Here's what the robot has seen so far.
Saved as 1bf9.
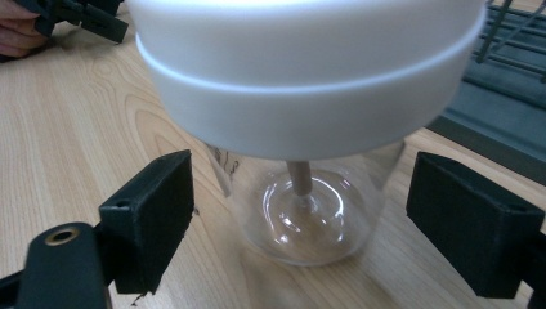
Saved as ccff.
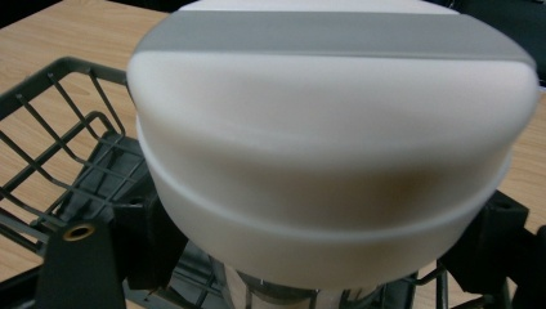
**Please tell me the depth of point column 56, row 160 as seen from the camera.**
24.7 centimetres.

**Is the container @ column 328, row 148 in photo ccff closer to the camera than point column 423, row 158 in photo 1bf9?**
Yes.

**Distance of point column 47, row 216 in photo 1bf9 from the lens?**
16.1 centimetres.

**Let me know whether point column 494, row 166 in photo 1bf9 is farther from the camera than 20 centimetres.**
No.

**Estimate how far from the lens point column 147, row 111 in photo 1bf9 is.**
22.0 centimetres.

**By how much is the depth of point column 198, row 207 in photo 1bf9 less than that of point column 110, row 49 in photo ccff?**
21.4 centimetres.

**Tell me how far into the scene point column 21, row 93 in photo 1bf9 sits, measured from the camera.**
26.1 centimetres.

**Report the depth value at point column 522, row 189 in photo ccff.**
22.4 centimetres.

